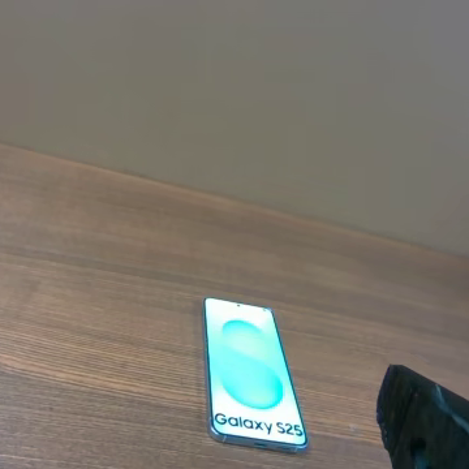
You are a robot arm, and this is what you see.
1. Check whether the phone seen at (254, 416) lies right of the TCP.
yep
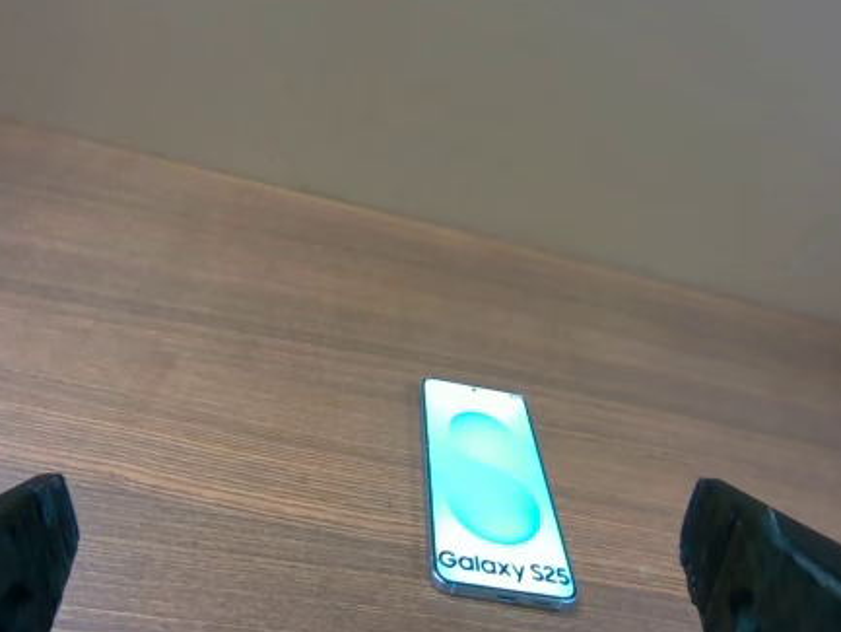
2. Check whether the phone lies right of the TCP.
yep
